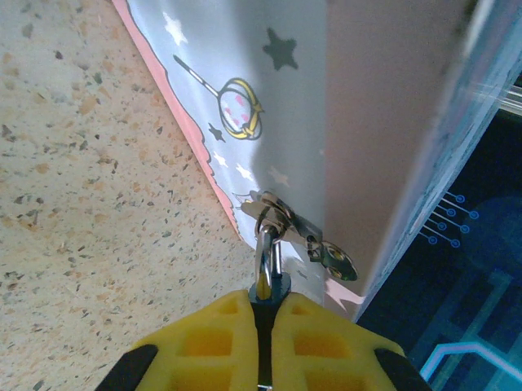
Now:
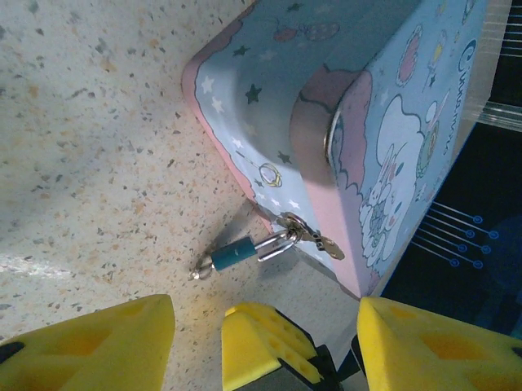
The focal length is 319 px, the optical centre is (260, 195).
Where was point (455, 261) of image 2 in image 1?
[433, 239]
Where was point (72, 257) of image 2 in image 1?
out of view
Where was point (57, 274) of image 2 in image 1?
out of view
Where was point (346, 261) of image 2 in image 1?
moved
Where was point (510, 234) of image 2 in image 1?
[489, 215]
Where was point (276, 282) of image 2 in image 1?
hidden
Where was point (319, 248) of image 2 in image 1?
moved
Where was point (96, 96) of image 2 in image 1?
out of view
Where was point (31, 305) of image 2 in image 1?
out of view
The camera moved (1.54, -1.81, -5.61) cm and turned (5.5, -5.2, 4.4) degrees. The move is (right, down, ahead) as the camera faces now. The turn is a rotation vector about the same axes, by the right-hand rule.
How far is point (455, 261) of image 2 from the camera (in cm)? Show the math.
Match in image 1: (433, 239)
Lens distortion: small
Without the rotation = (433, 239) rotated by (-5.5, 5.2, -4.4) degrees = (480, 258)
Shift in x = 480 - 455 = 25 px
Pixels from centre = 480 - 260 = 220 px
Depth = (focal length * move right - pixels from centre * move ahead) / shift = (319 * 1.54 - 220 * (-5.61)) / 25 = (491.26 - (-1234.2)) / 25 = 1725.46 / 25 = 69.0 cm
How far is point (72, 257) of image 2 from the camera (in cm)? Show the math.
Match in image 1: out of view, so can't triangulate
Estimated depth: about 12.7 cm
